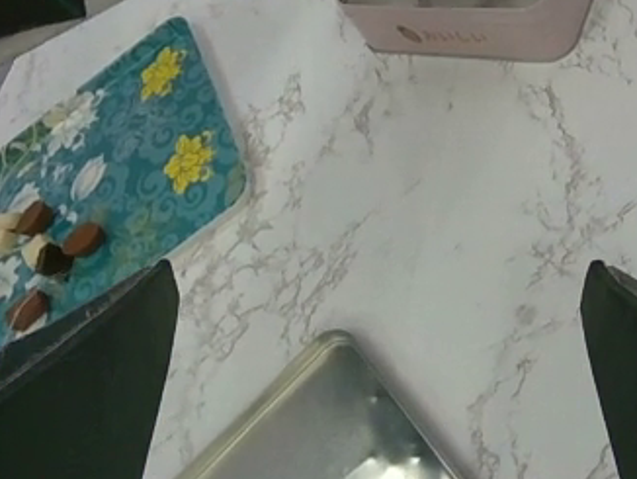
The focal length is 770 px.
Query: depth check: the point at (75, 391) vs the point at (317, 409), which is farther
[1] the point at (75, 391)
[2] the point at (317, 409)
Result: 2
Query: The point at (544, 184) and the point at (342, 288): distance?
[1] 15.3 centimeters
[2] 69.4 centimeters
[3] 41.9 centimeters
[4] 25.3 centimeters
Result: 1
Query: Determine whether the point at (544, 184) is positioned farther from the camera than the point at (67, 126).
[1] Yes
[2] No
Result: 2
Query: From where this photo was taken, how far away is the point at (342, 288)?
[1] 33.6 centimeters
[2] 52.8 centimeters
Result: 2
Query: Distance of the point at (67, 126) relative to the point at (499, 130)?
[1] 92.4 centimeters
[2] 46.4 centimeters
Result: 2
